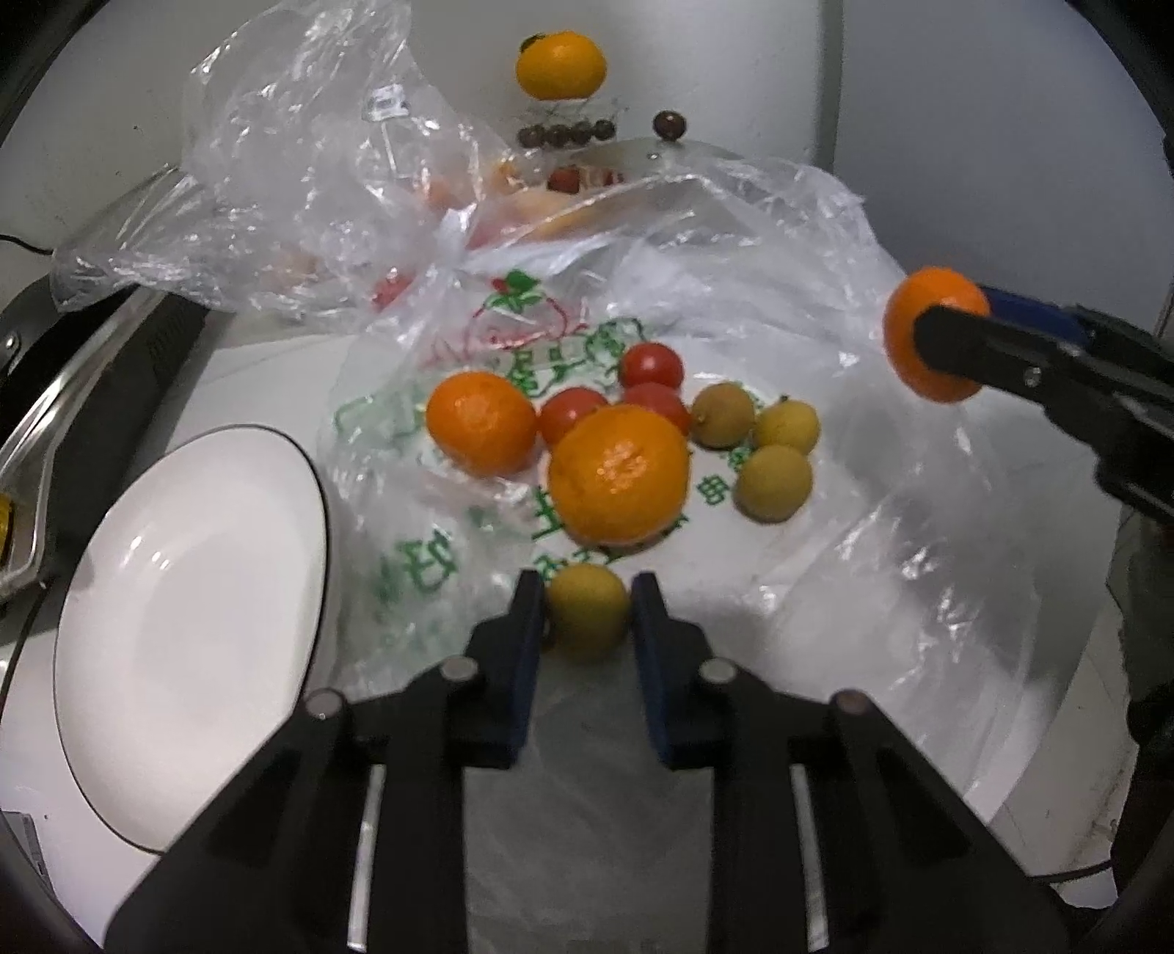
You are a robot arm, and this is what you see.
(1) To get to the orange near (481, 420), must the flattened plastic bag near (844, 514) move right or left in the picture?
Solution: left
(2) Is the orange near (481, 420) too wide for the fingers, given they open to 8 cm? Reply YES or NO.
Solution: NO
